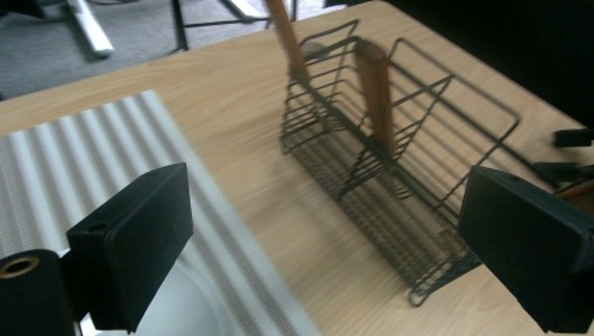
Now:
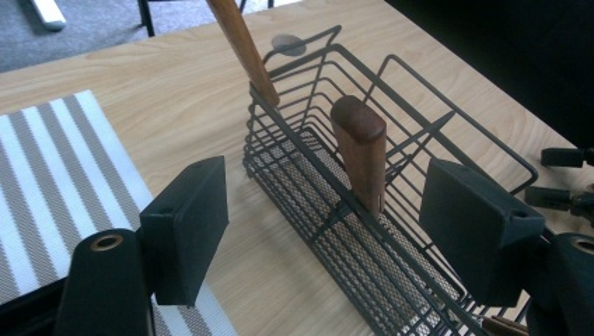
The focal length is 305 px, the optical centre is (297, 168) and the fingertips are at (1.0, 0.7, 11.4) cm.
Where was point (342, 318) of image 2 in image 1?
[368, 266]
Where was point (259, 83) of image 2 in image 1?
[296, 63]
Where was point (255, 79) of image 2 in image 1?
[293, 59]
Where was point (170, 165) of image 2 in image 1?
[218, 146]
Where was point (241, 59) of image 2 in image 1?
[284, 41]
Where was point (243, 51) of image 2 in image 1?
[284, 34]
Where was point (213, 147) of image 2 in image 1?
[254, 131]
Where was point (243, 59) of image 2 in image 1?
[285, 41]
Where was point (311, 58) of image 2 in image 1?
[335, 47]
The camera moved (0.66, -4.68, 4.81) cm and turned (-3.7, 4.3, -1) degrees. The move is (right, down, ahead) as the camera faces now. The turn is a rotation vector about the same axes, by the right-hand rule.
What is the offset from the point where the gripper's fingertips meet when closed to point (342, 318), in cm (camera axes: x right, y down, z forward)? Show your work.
Match in image 1: (368, 266)
Lens distortion: small
Corrected for the turn = (368, 266) rotated by (3.7, -4.3, 1) degrees = (342, 244)
Disparity in y = 244 - 318 = -74 px
Pixels from centre = 244 - 168 = 76 px
Depth = (focal length * move down - pixels from centre * move ahead) / disparity = (305 * (-4.68) - 76 * 4.81) / (-74) = (-1427.4 - 365.56) / (-74) = -1792.96 / (-74) = 24.2 cm
Right of the camera = (x - centre x) * depth / focal length = (342 - 297) * 24.2 / 305 = 3.6 cm
Down from the camera = (y - centre y) * depth / focal length = (318 - 168) * 24.2 / 305 = 11.9 cm
From the fingertips = (right, down, depth) - fingertips = (3.6, 11.9, 24.2) - (1.0, 0.7, 11.4) = (2.6, 11.2, 12.8) cm
Is that point where the fingertips would close? no
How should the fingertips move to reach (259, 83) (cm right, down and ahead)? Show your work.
Match in image 1: (296, 63)
Lens distortion: small
Corrected for the turn = (296, 63) rotated by (3.7, -4.3, 1) degrees = (275, 40)
Disparity in y = 40 - 83 = -43 px
Pixels from centre = 40 - 168 = -128 px
Depth = (focal length * move down - pixels from centre * move ahead) / disparity = (305 * (-4.68) - (-128) * 4.81) / (-43) = (-1427.4 - (-615.68)) / (-43) = -811.72 / (-43) = 18.9 cm
Right of the camera = (x - centre x) * depth / focal length = (259 - 297) * 18.9 / 305 = -2.4 cm
Down from the camera = (y - centre y) * depth / focal length = (83 - 168) * 18.9 / 305 = -5.3 cm
From the fingertips = (right, down, depth) - fingertips = (-2.4, -5.3, 18.9) - (1.0, 0.7, 11.4) = (-3.4, -6.0, 7.5) cm
Is that point where the fingertips would close? no
